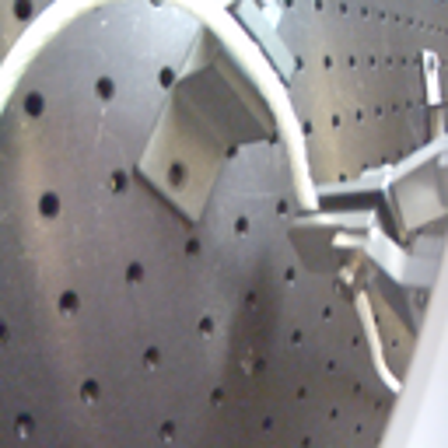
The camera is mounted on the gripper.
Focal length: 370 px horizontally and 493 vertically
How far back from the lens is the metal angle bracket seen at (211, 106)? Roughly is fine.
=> From the viewpoint of this photo, the metal angle bracket seen at (211, 106) is 0.13 metres away.
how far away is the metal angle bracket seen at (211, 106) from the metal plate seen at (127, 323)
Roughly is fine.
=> The metal angle bracket seen at (211, 106) lies at a distance from the metal plate seen at (127, 323) of about 0.06 metres.
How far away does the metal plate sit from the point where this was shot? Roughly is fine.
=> Relative to the camera, the metal plate sits at a depth of 0.12 metres.
